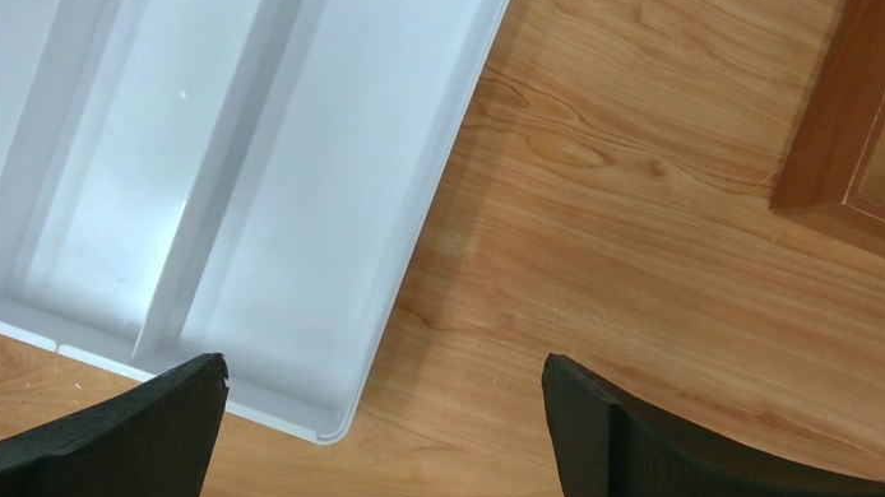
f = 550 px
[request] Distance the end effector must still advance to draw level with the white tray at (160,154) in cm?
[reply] roughly 15.0 cm
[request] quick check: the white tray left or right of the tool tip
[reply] left
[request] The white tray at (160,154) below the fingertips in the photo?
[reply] no
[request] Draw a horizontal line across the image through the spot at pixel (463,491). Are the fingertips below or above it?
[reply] above
